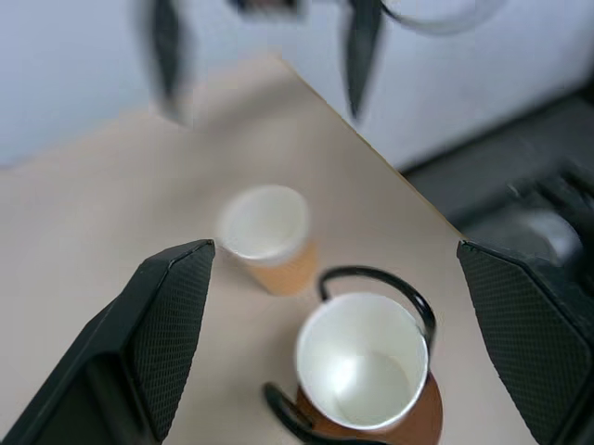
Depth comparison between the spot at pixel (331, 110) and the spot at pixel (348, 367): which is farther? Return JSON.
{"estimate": "spot at pixel (331, 110)"}
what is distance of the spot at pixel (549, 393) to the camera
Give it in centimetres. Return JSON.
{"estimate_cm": 6.6}
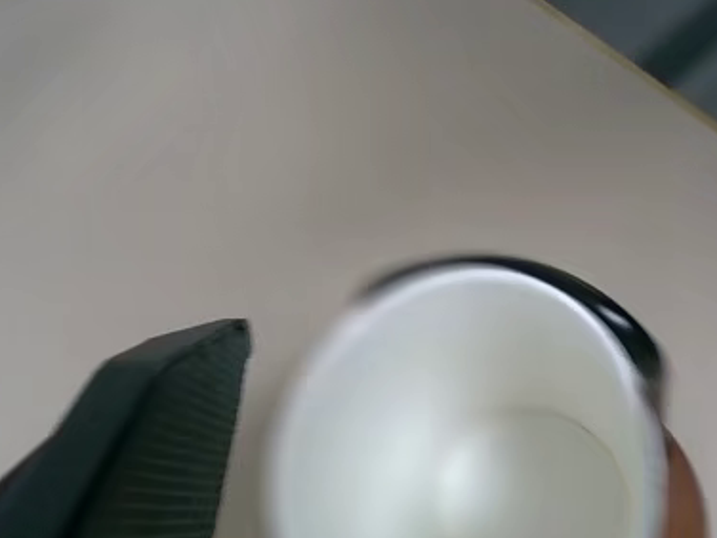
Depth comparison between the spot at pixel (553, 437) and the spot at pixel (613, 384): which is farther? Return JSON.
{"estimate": "spot at pixel (553, 437)"}
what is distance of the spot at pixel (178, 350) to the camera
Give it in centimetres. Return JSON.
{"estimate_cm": 8.3}
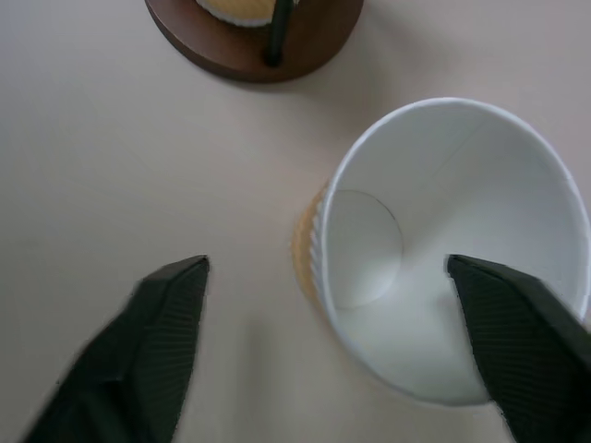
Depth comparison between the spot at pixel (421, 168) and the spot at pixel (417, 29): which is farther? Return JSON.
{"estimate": "spot at pixel (417, 29)"}
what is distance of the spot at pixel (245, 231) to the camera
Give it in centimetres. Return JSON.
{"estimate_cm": 16.3}
